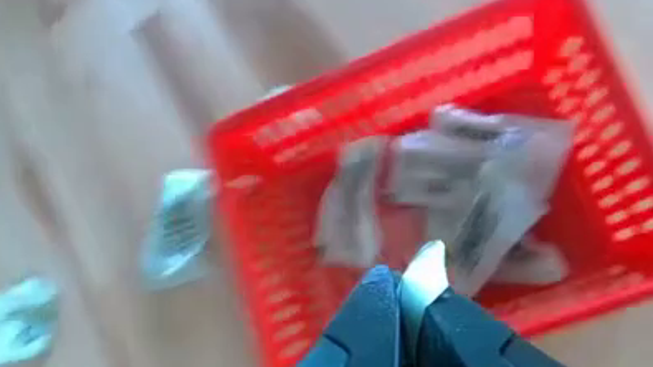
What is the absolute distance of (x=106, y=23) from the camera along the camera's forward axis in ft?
1.043

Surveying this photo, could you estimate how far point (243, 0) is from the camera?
0.291 meters

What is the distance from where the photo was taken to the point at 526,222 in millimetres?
204

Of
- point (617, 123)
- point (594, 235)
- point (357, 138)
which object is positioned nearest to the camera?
point (617, 123)

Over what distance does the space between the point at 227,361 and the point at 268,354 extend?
0.073 m

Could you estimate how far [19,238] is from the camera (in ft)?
1.013

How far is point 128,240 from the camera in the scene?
28.6 centimetres

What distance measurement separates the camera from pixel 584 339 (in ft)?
0.690

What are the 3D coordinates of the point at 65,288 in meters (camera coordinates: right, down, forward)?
(-0.139, 0.056, 0.293)

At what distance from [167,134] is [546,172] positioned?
0.190m

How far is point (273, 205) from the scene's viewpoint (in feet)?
0.790

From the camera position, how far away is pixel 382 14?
26.4 centimetres

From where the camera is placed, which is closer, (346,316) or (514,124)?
(346,316)

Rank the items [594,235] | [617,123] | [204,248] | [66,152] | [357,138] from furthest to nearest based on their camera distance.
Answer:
[66,152] > [204,248] > [357,138] > [594,235] > [617,123]

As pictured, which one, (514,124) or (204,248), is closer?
(514,124)

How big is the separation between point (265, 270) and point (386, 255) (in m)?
0.057

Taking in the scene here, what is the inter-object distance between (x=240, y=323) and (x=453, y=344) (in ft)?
0.657

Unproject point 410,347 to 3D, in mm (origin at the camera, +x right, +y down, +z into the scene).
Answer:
(15, 28, 91)

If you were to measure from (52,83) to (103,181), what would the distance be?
73mm

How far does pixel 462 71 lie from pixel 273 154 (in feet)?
0.282

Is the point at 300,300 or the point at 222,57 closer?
the point at 300,300

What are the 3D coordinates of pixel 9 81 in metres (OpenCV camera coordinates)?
(-0.190, -0.061, 0.333)

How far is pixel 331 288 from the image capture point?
9.61 inches
